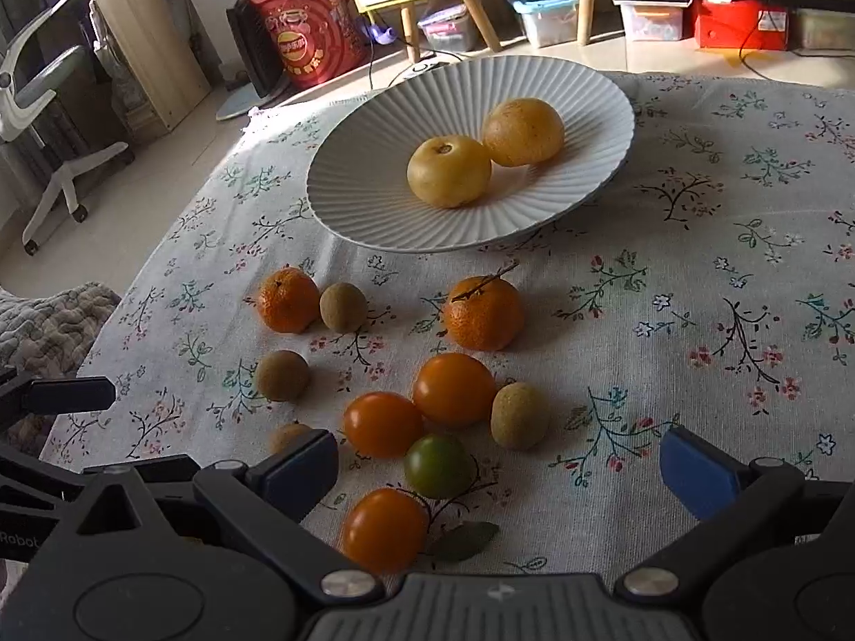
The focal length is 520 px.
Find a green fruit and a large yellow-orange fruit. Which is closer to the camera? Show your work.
Green fruit: pixel (439, 470), depth: about 19.5 cm
Large yellow-orange fruit: pixel (524, 130), depth: about 27.6 cm
Depths: 19.5 < 27.6
Answer: green fruit
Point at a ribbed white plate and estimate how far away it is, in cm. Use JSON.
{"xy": [359, 192], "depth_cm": 30.6}
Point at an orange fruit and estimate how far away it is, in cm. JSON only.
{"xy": [286, 295], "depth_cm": 26.3}
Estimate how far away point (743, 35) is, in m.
0.952
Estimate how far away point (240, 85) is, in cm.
150.8
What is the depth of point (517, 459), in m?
0.208
